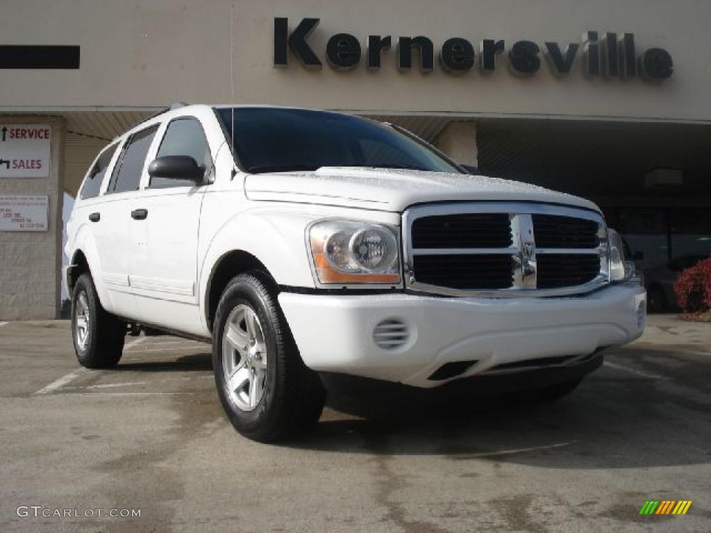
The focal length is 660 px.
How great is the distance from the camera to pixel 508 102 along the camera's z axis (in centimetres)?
1177

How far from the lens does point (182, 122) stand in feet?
14.7

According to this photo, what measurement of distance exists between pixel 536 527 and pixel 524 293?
1.14 meters

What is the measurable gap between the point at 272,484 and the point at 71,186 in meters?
20.5

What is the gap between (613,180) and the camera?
19000mm

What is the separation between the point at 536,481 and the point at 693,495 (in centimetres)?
59

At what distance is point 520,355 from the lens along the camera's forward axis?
9.72 feet

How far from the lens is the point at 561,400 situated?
4348 mm

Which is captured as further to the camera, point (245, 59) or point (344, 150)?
point (245, 59)

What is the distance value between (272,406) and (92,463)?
0.86 metres

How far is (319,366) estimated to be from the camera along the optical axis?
2.88 meters

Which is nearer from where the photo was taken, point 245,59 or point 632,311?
point 632,311

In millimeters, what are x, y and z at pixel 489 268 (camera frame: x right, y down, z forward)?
(624, 8, 3070)

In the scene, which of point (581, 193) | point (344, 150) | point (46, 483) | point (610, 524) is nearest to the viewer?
point (610, 524)

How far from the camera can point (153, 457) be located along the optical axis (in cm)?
311

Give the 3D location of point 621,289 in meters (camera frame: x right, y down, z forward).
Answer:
(1.41, 0.12, 3.51)

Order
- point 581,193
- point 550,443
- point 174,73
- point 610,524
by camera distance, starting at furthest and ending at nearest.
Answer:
point 581,193 → point 174,73 → point 550,443 → point 610,524

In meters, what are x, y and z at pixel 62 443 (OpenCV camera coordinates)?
(-1.49, 0.90, 3.37)

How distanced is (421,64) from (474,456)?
954 centimetres

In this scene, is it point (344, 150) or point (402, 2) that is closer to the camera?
point (344, 150)

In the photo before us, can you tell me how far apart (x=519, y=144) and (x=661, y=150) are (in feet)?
11.5

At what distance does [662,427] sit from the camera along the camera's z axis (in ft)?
12.0

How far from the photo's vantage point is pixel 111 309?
5121 millimetres
